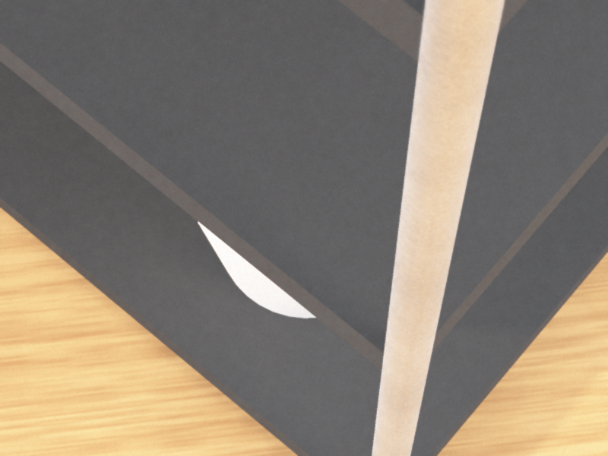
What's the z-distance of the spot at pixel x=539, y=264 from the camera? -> 63.5 centimetres.
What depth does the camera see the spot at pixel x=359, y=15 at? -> 28.7 centimetres.
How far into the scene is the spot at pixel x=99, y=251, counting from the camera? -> 63.8 centimetres.
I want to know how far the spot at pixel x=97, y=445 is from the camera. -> 63.3 centimetres.
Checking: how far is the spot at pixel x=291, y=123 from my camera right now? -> 45.9 centimetres.
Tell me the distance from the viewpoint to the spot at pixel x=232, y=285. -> 63.4 centimetres.
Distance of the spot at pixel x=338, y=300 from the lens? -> 44.5 centimetres.
